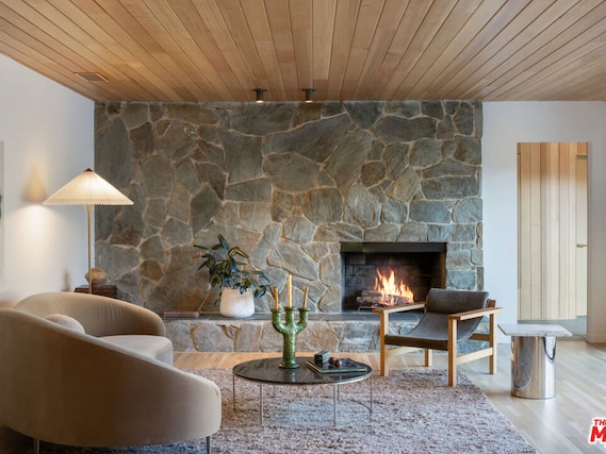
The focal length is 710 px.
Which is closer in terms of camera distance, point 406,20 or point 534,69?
point 406,20

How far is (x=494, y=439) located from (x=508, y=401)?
0.95m

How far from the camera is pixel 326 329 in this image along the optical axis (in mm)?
6572

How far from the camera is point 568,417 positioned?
4.50m

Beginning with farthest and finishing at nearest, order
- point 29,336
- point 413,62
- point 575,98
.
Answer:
1. point 575,98
2. point 413,62
3. point 29,336

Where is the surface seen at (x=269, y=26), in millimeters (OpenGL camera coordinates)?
(-192, 1172, -4108)

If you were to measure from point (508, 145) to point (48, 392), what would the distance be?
16.6 feet

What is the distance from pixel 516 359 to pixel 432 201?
90.6 inches

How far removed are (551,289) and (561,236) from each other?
659 mm

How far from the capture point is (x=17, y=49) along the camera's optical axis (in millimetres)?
4732

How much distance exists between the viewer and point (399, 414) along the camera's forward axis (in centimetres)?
453

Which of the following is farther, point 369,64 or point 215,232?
point 215,232

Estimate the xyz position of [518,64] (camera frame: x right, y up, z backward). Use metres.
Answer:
(1.58, 1.20, -5.20)

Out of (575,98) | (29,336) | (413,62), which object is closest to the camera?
(29,336)

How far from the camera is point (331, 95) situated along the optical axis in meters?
6.56

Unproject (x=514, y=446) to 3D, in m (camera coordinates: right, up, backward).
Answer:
(1.16, -1.20, -3.88)

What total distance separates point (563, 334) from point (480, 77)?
2150 mm

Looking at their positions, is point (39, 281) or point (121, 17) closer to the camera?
point (121, 17)

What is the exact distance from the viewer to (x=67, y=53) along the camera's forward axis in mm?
4827

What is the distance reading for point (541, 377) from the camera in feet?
16.1

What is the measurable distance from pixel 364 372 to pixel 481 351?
1.64m

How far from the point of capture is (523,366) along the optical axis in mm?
4957

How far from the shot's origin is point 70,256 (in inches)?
255
